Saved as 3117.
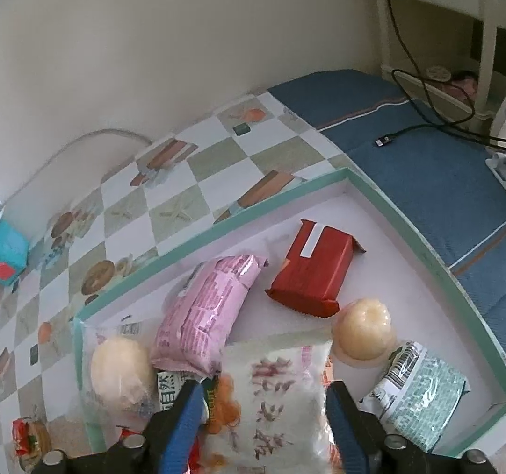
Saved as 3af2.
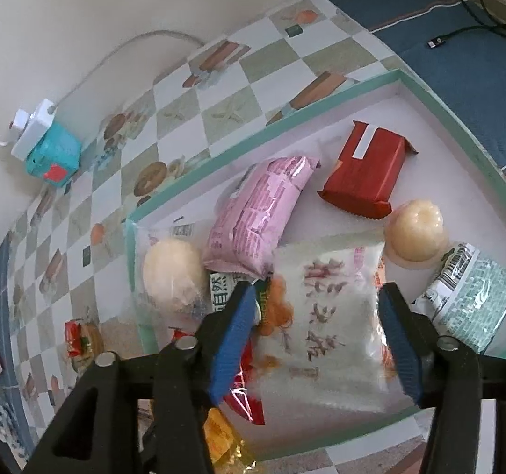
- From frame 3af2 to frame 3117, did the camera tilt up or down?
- Up
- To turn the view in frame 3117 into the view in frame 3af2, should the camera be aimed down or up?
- Down
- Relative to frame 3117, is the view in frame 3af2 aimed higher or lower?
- Lower
